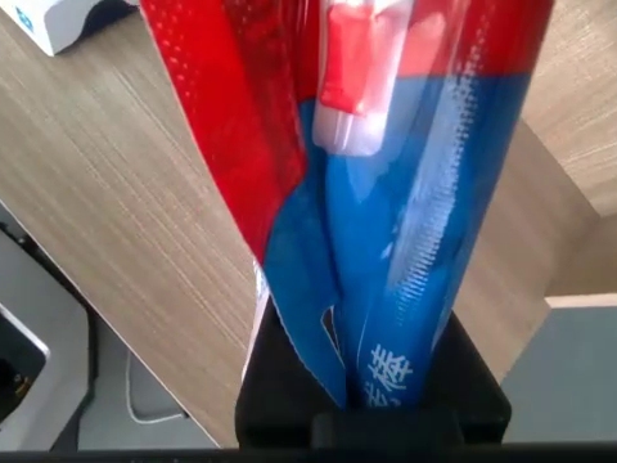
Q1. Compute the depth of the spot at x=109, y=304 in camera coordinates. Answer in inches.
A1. roughly 12.7in

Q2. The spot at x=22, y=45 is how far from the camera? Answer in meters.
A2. roughly 0.342m

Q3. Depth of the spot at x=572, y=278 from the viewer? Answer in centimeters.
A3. roughly 45.8cm

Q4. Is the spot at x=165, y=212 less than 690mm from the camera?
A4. yes

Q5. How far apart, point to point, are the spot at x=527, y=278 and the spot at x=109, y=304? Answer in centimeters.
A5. roughly 41.4cm

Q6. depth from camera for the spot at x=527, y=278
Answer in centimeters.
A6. roughly 45.8cm

